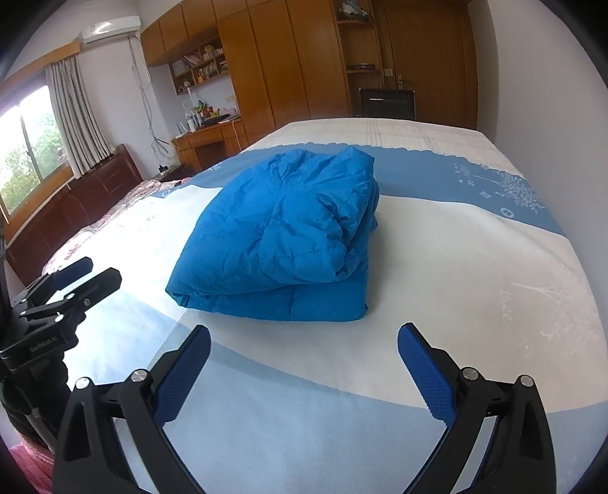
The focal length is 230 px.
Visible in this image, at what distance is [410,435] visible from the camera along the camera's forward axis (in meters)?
0.14

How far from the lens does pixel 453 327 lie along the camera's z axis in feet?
0.68

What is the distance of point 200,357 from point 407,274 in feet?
0.82

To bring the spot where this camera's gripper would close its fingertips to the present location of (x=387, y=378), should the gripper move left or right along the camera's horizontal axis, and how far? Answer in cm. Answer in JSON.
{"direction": "right", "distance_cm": 7.4}

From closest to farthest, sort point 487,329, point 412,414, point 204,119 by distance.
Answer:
point 412,414, point 487,329, point 204,119

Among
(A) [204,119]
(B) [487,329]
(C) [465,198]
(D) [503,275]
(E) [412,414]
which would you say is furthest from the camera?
(A) [204,119]

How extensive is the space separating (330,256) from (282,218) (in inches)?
2.67

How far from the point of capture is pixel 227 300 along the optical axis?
24.4 centimetres

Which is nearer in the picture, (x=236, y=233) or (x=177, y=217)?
(x=236, y=233)

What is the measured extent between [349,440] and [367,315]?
0.13 m

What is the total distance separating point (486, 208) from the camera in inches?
13.49

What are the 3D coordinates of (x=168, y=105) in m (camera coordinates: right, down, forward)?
(-1.724, -1.960, 2.145)

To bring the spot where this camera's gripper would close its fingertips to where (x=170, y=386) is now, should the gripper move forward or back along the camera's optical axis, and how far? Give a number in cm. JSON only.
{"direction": "back", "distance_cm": 6.2}

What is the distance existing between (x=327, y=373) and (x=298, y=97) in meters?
2.16

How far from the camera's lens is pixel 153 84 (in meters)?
1.82

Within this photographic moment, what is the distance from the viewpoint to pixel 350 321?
0.24 m

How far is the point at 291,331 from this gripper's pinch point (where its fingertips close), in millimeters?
119

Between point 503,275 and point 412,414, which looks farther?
point 503,275

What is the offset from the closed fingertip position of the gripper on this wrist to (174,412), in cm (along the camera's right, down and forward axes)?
(-5.0, 2.1, -6.4)

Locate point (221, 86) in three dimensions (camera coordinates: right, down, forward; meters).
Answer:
(-1.038, -2.168, 2.235)

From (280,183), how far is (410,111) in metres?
1.72

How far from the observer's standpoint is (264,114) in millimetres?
1922

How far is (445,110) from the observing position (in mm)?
1765

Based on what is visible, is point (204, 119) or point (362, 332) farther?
point (204, 119)

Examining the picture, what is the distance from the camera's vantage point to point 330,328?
235 millimetres

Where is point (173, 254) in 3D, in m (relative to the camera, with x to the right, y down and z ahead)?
(-0.246, -0.009, 0.396)

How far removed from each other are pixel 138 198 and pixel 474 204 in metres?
2.20
